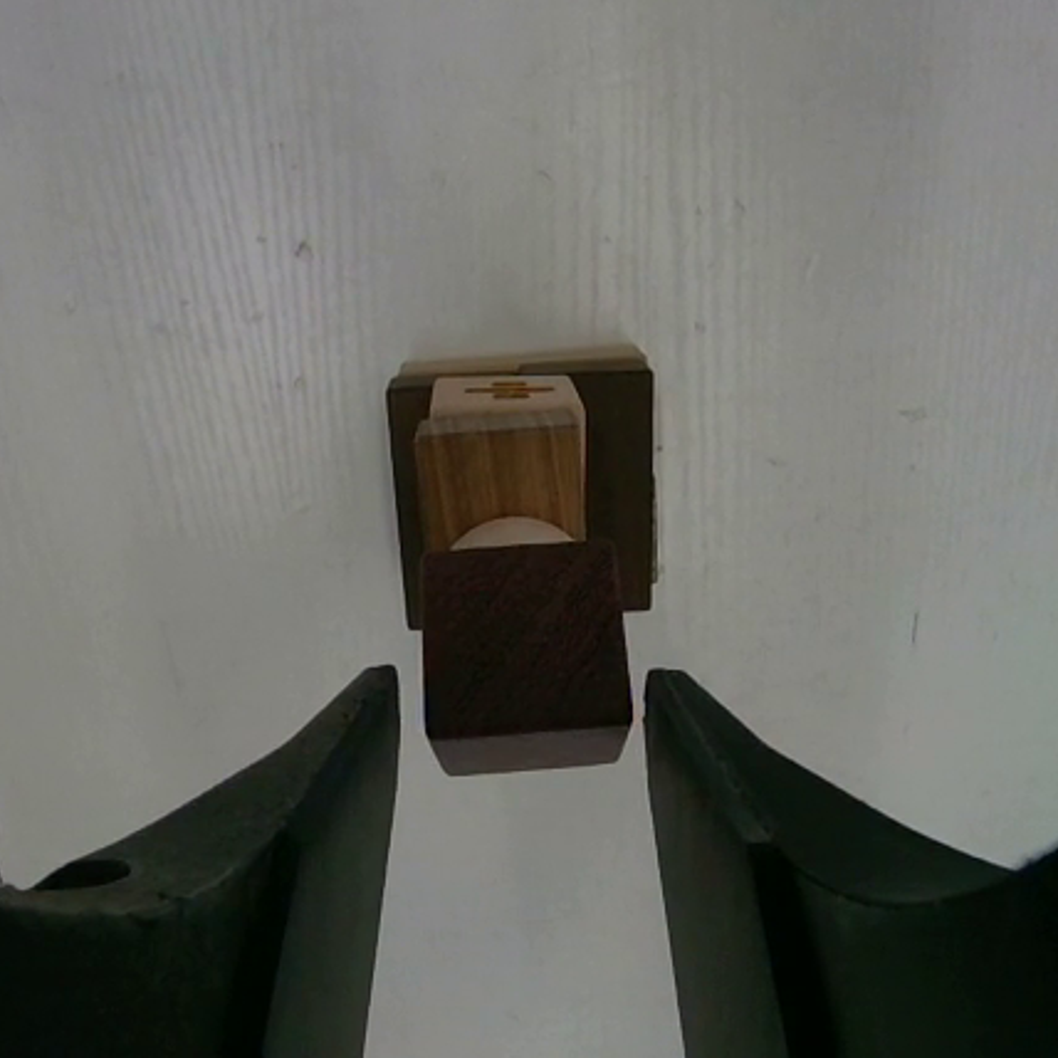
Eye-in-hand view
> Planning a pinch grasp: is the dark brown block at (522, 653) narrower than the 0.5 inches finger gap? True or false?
False
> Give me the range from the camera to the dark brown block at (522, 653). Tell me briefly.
The depth of the dark brown block at (522, 653) is 14.1 centimeters.
